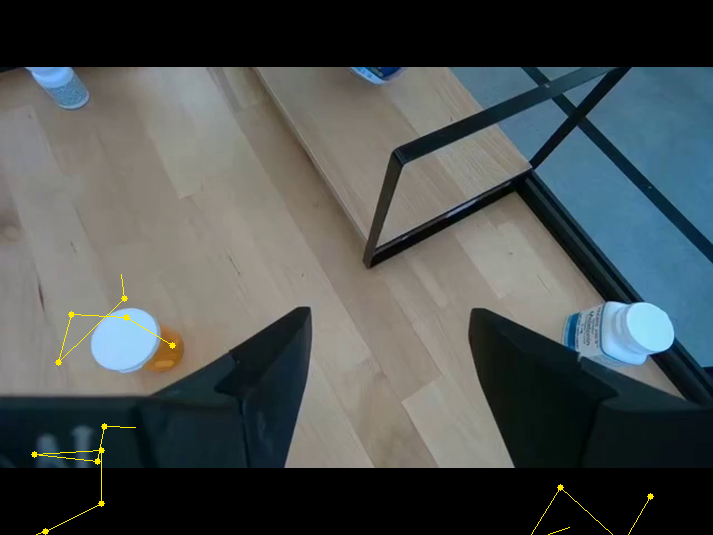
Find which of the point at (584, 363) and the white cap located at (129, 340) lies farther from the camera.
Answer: white cap located at (129, 340)
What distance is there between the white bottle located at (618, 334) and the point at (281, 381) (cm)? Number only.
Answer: 31.5
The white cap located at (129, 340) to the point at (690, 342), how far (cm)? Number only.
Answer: 168.7
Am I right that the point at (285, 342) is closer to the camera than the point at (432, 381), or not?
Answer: Yes
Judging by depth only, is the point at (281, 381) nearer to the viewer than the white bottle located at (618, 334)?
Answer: Yes
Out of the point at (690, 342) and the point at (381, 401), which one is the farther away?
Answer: point at (690, 342)
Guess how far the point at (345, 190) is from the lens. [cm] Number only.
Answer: 34.7
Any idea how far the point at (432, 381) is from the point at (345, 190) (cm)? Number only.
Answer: 19.8
